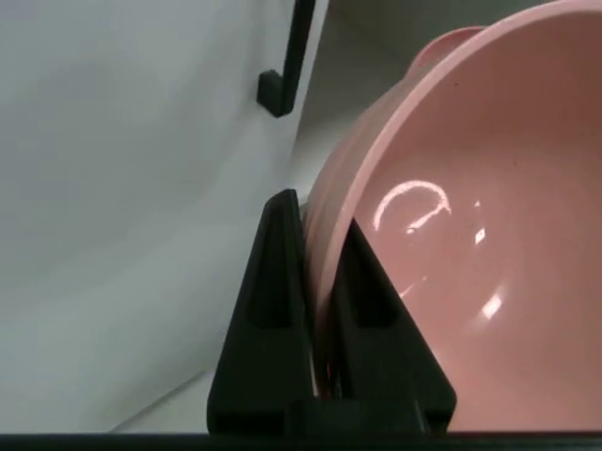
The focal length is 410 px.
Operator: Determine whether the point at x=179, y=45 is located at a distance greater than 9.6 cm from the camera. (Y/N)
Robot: Y.
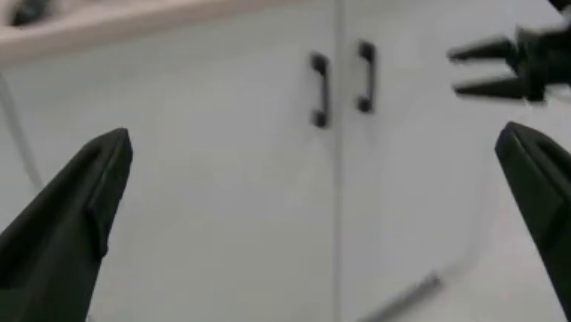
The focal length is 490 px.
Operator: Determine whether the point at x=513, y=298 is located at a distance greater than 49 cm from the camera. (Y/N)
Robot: Y.
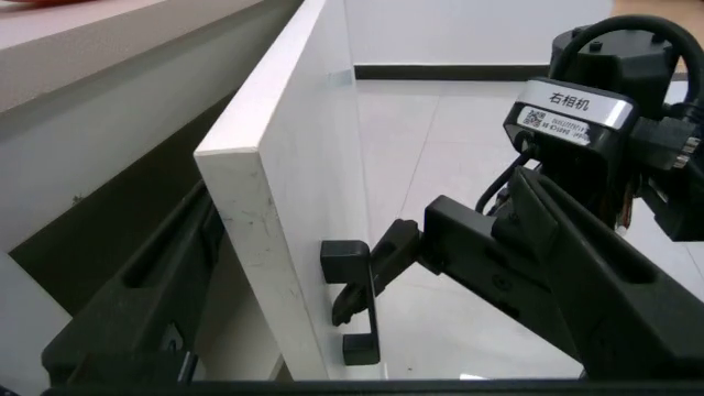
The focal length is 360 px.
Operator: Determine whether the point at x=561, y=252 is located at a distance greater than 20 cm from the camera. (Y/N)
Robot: N.
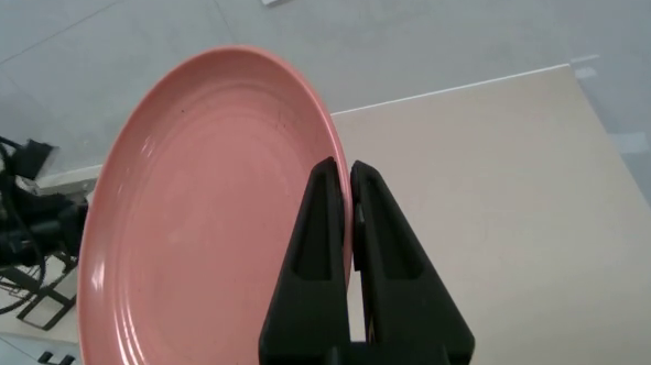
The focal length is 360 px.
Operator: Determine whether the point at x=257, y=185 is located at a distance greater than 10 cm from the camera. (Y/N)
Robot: Y.
